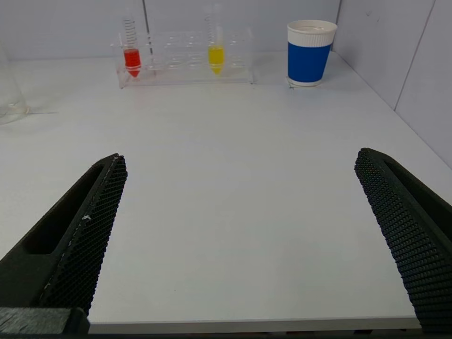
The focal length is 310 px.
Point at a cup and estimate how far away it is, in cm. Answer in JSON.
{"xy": [310, 32], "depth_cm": 46.0}
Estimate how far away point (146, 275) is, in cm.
24.4
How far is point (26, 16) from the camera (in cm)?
63.0
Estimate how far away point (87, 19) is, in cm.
63.4
